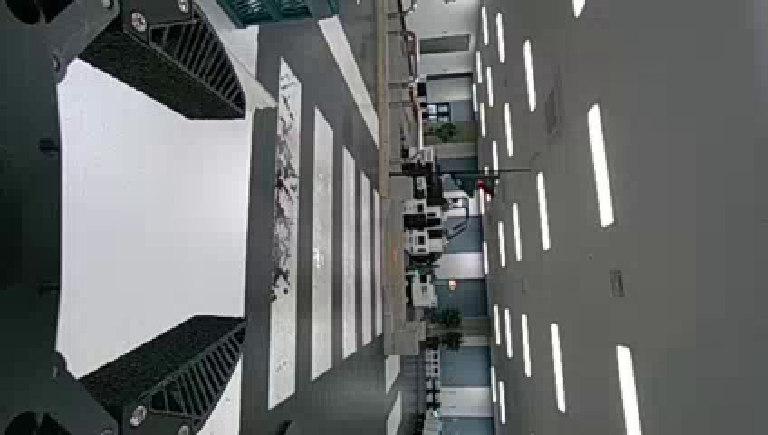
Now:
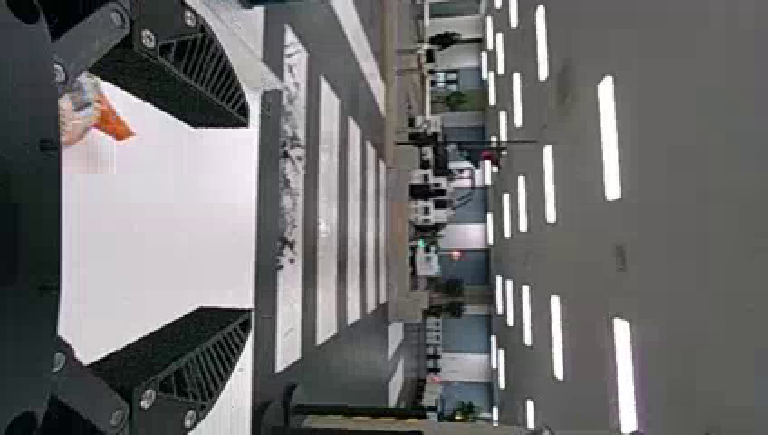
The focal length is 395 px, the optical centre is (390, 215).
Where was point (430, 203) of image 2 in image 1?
[424, 233]
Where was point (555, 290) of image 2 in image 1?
[554, 319]
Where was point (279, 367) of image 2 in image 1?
[272, 402]
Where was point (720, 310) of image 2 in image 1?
[722, 335]
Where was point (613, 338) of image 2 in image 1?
[616, 366]
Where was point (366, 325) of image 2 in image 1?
[362, 358]
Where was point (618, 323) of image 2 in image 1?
[620, 351]
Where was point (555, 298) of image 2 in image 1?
[554, 327]
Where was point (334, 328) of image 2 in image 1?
[329, 362]
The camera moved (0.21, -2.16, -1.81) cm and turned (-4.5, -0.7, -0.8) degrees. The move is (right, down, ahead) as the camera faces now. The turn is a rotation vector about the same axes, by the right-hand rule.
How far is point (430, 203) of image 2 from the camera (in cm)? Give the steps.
Match in image 1: (424, 233)
Lens distortion: small
Without the rotation = (424, 233) rotated by (4.5, 0.7, 0.8) degrees = (429, 202)
Parallax in x = 429 − 430 = -1 px, too small to triangulate
Estimated depth ≈ 952.5 cm
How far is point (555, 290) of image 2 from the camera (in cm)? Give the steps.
Match in image 1: (554, 319)
Lens distortion: small
Without the rotation = (554, 319) rotated by (4.5, 0.7, 0.8) degrees = (556, 289)
Parallax in x = 556 − 555 = 1 px, too small to triangulate
Estimated depth ≈ 622.2 cm
